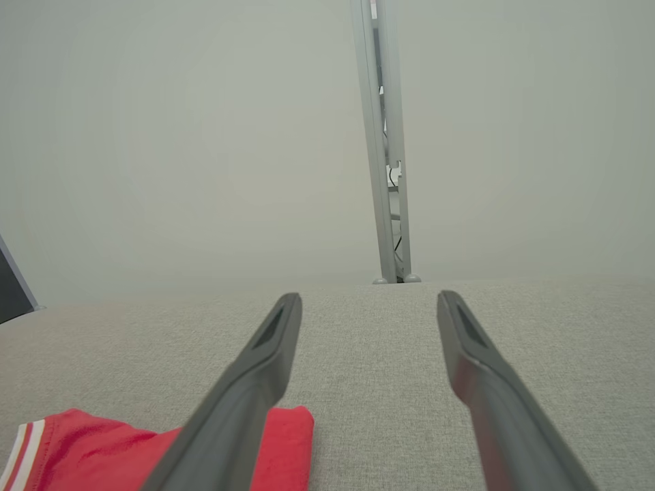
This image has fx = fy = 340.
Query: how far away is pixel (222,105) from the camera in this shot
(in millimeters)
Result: About 710 millimeters from the camera.
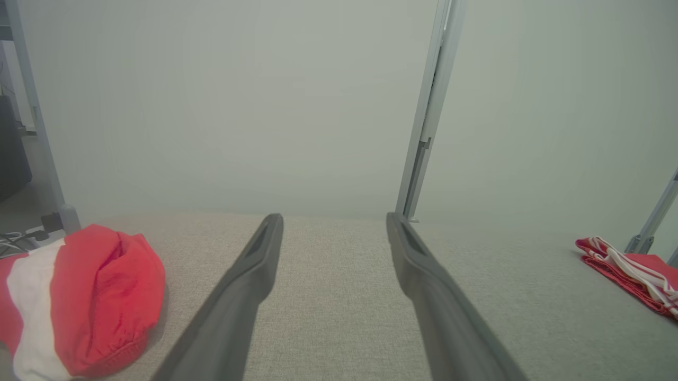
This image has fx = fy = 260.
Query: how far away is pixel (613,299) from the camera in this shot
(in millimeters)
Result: About 335 millimeters from the camera.
